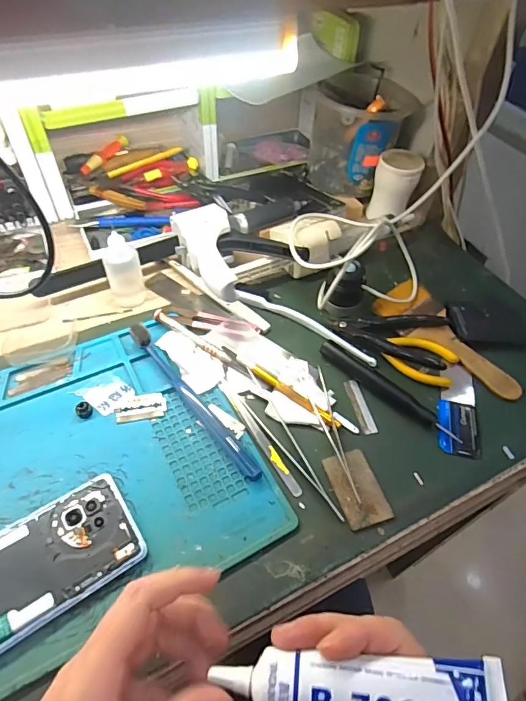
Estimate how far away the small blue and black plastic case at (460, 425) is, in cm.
39.0
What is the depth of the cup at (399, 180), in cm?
55.9
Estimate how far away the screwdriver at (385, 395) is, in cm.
40.4
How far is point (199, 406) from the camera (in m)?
0.373
